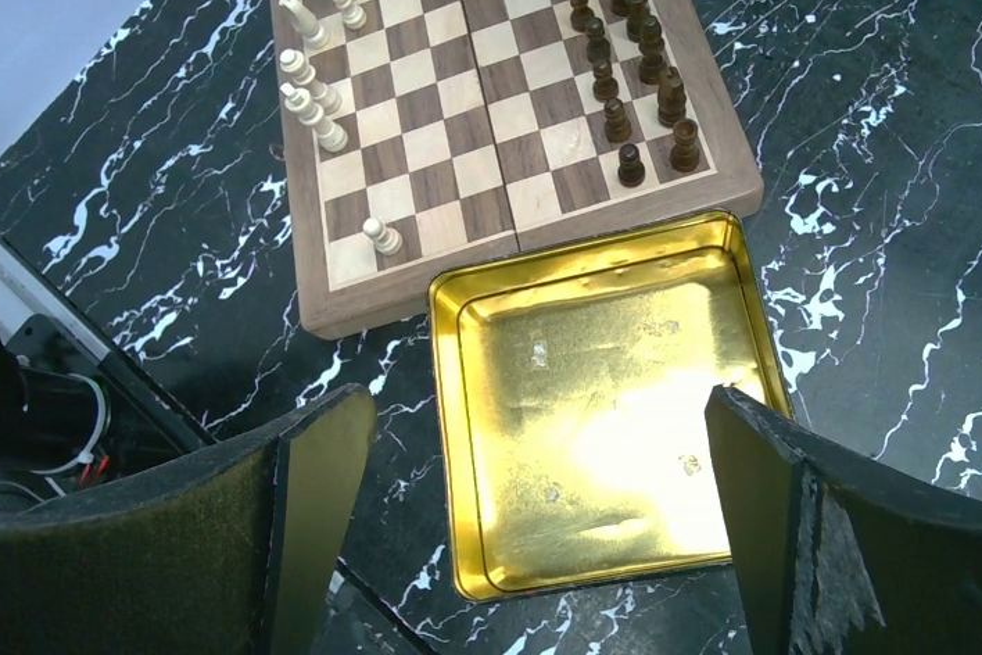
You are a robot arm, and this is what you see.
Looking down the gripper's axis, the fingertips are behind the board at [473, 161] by 23.9 cm.
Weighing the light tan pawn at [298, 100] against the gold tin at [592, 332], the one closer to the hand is the gold tin.
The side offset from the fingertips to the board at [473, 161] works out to 4.7 cm to the left.
